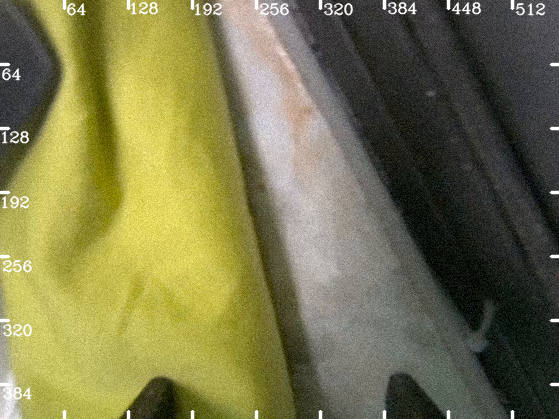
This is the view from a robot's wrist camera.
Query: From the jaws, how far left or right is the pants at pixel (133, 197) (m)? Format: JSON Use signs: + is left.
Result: {"left_m": 0.033}
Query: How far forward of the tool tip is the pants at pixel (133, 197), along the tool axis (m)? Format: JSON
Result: {"value_m": 0.006}
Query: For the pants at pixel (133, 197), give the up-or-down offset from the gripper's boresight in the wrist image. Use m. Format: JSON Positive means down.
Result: {"down_m": -0.051}
